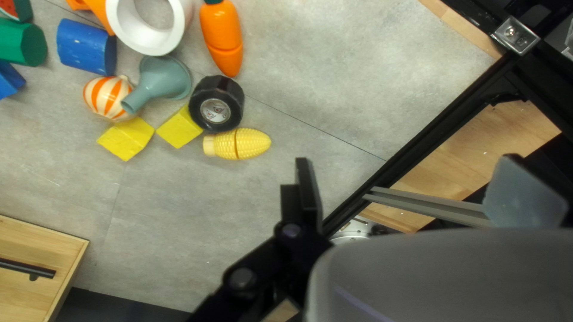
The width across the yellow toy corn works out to 36 mm.
